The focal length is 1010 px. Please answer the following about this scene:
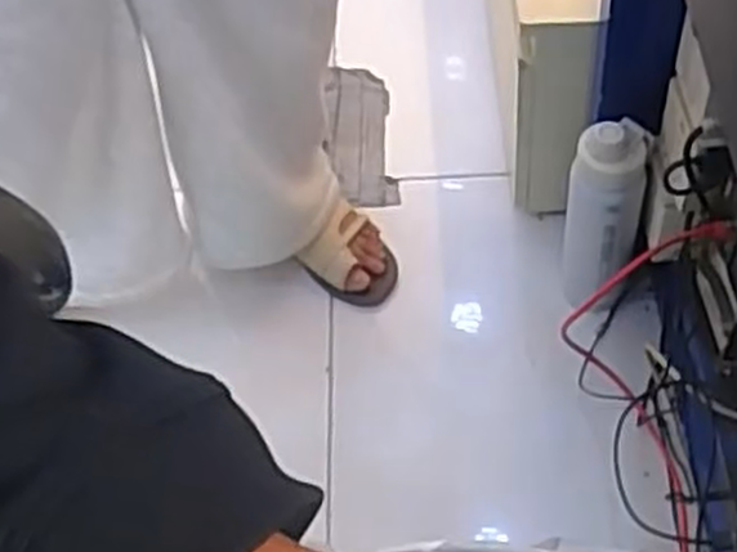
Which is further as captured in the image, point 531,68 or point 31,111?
point 531,68

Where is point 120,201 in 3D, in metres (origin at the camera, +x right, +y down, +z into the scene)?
(-0.250, -0.077, 1.133)

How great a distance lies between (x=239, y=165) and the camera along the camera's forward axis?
1.15 meters

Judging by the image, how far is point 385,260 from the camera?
4.109 feet

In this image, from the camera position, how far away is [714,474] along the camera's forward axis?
3.125ft

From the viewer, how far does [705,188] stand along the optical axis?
3.068 ft

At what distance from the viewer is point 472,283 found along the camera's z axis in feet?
4.27

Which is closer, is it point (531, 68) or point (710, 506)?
point (710, 506)

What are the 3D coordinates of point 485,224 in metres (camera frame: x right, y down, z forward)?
(0.154, -0.067, 1.311)

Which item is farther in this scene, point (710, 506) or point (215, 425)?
point (710, 506)

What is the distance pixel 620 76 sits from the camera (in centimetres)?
102.0

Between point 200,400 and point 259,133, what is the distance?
2.689ft

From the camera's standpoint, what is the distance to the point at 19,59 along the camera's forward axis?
0.83 m

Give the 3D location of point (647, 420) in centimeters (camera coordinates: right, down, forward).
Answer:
(30.5, 15.8, 107.1)

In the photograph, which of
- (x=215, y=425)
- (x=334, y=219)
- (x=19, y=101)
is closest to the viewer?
(x=215, y=425)

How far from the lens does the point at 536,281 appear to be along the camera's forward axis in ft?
4.18

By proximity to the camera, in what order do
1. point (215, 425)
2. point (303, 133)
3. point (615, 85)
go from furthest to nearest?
1. point (303, 133)
2. point (615, 85)
3. point (215, 425)

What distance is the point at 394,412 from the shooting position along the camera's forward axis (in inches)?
51.38

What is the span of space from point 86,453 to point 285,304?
38.00 inches

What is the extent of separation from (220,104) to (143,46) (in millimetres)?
108

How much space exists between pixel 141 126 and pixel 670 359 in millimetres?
580

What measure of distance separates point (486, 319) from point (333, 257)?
0.21 m

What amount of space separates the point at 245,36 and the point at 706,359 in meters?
0.55
